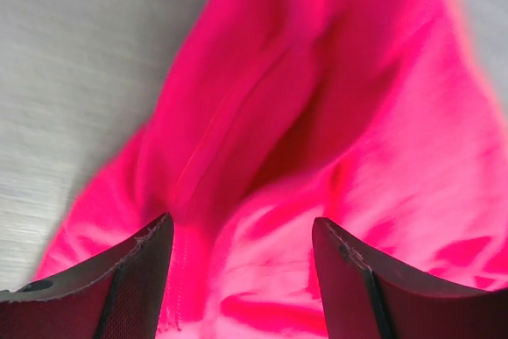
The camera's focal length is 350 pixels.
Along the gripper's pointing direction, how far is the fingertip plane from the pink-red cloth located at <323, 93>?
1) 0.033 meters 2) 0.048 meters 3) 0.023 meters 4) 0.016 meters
2) 0.048 meters
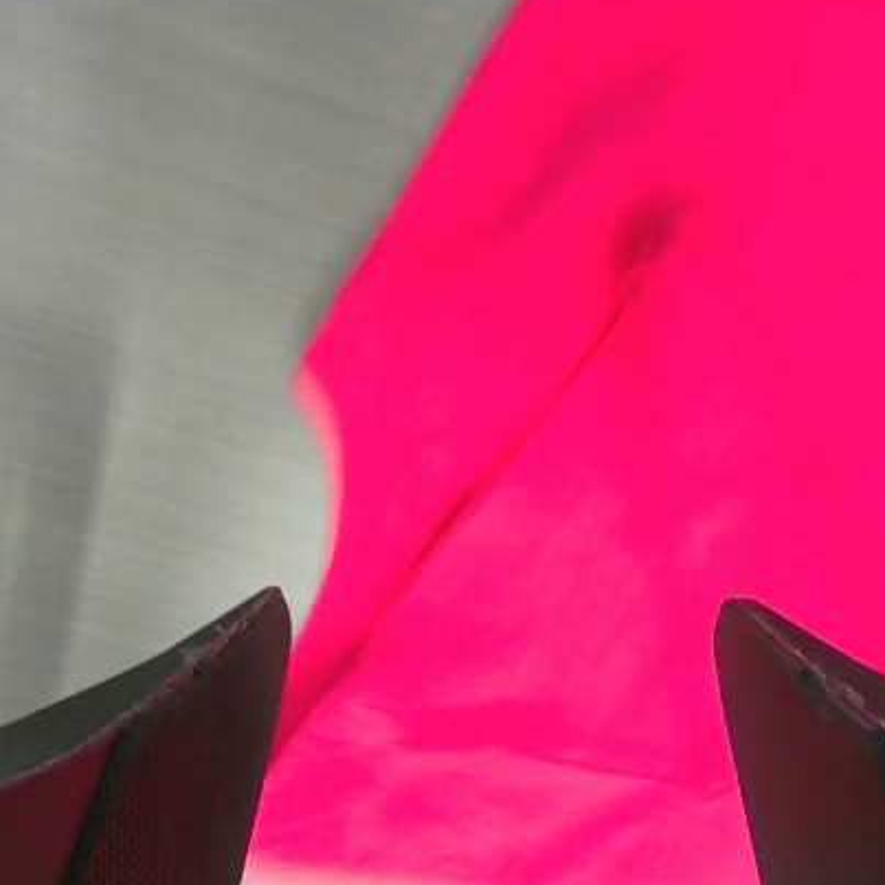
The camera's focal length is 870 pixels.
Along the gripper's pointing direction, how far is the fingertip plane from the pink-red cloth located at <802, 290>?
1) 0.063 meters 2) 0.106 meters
2) 0.106 meters
